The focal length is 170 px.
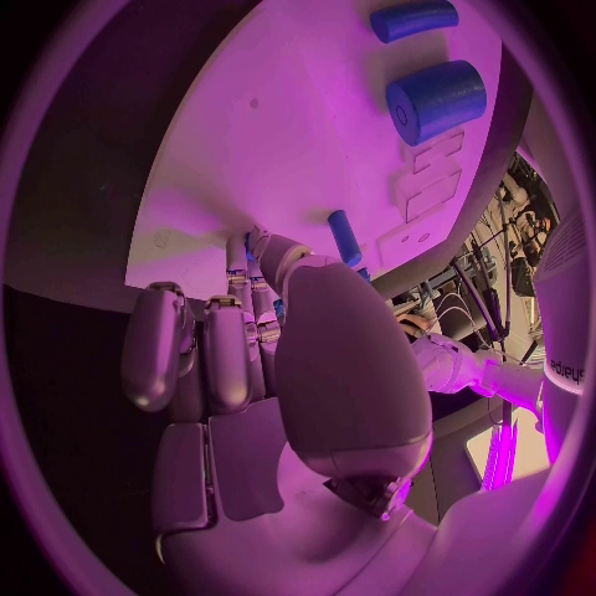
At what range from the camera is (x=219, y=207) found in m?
0.111

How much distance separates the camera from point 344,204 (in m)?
0.141

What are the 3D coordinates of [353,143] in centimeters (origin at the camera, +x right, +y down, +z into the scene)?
(4.2, -8.6, 9.3)

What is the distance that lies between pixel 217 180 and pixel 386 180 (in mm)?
141

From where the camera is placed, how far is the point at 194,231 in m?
0.121

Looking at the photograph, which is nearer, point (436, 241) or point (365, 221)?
point (365, 221)

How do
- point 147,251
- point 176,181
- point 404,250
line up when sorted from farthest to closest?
point 404,250 > point 147,251 > point 176,181

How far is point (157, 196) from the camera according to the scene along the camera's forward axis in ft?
0.274

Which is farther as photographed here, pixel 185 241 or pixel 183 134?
pixel 185 241

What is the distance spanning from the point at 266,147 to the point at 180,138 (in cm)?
5.0

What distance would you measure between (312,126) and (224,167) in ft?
0.189

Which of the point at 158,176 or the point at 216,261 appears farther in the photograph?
the point at 216,261

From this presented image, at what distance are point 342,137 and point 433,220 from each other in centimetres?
20.9

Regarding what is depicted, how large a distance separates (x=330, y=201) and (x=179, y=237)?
0.442ft

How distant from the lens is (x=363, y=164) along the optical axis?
0.357 feet

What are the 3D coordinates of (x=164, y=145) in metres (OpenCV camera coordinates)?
(-0.072, -0.068, 0.061)

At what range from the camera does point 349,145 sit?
0.094 metres

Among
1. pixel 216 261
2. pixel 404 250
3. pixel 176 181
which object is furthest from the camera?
pixel 404 250

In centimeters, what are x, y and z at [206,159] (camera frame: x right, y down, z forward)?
(-5.2, -6.6, 7.9)

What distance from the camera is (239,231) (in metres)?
0.137

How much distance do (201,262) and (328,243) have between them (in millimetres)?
141

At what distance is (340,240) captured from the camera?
125mm

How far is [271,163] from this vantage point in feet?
0.311
